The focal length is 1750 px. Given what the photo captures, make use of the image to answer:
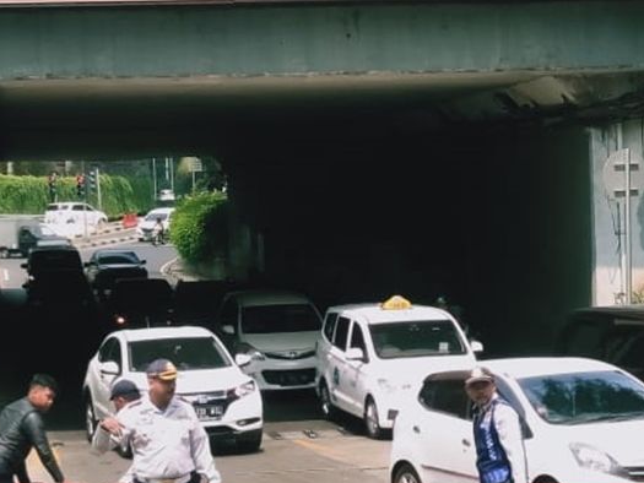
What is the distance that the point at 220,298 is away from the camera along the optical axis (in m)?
46.1

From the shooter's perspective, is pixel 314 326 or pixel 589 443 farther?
pixel 314 326

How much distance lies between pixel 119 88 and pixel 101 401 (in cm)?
618

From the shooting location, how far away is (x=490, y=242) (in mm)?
33966

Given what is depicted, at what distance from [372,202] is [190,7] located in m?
17.9

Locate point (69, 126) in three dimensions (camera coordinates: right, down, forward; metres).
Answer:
(-5.57, -2.52, 38.91)

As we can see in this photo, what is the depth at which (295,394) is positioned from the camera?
98.4 ft

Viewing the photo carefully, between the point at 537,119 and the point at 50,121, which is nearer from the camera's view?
the point at 537,119

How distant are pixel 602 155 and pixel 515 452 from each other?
16849 millimetres

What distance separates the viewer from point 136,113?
3531 centimetres

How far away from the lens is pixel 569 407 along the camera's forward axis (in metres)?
14.5

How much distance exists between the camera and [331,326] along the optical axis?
26636 mm

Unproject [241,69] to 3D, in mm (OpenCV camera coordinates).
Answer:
(-1163, -2479, 25365)

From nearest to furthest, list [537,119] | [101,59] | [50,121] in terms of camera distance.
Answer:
[101,59]
[537,119]
[50,121]

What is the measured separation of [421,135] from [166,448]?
85.7 feet

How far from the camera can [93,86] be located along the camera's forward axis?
26817 mm

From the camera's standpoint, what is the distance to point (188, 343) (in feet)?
77.3

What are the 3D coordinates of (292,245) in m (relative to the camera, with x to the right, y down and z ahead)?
(-0.85, 0.13, 50.78)

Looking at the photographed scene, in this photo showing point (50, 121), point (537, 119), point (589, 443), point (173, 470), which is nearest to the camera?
point (173, 470)

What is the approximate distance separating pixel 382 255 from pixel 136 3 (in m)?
18.5

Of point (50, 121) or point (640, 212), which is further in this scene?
point (50, 121)

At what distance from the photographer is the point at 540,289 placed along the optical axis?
30.6 metres

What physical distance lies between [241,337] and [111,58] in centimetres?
579
